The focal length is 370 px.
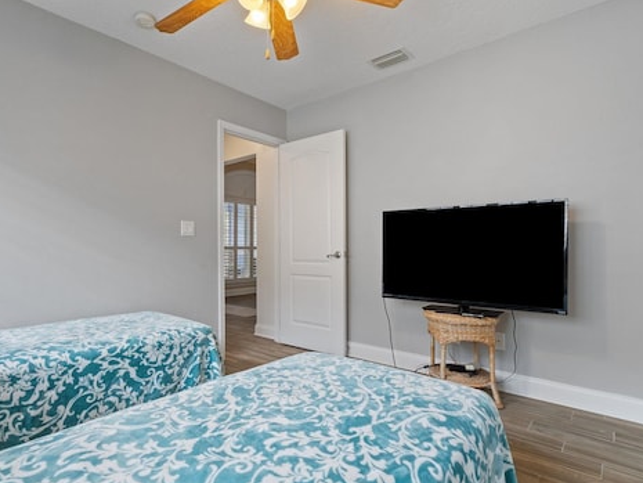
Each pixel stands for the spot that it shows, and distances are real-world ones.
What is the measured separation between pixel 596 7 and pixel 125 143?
3.22 metres

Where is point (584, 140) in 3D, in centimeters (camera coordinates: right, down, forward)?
(164, -64, 254)

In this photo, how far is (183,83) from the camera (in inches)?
118

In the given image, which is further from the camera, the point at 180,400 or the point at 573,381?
the point at 573,381

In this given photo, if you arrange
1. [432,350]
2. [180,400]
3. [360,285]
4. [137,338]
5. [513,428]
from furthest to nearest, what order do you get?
[360,285] → [432,350] → [513,428] → [137,338] → [180,400]

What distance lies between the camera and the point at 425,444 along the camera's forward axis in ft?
2.91

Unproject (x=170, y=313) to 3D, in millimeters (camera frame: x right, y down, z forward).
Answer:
(-1226, 582, 2851)

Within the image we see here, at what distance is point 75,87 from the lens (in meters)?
2.35

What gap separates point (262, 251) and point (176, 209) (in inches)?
62.1

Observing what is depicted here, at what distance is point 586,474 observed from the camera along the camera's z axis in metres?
1.84

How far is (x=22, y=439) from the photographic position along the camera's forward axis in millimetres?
1392

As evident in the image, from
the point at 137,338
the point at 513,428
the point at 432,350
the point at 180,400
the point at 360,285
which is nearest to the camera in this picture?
the point at 180,400

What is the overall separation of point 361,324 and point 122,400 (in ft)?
7.27

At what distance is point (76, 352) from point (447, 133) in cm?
291

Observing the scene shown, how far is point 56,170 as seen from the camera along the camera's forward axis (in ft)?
7.33

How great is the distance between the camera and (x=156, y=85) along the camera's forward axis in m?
2.82

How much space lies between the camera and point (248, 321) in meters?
5.18

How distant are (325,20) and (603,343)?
2.70 m

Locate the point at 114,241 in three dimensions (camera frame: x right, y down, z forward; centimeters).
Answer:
(-150, 0, 252)

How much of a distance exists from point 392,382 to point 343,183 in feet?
7.99

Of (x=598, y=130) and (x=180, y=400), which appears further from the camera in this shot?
(x=598, y=130)

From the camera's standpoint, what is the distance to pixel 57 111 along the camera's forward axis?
2.25 metres

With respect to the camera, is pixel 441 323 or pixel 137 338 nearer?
pixel 137 338
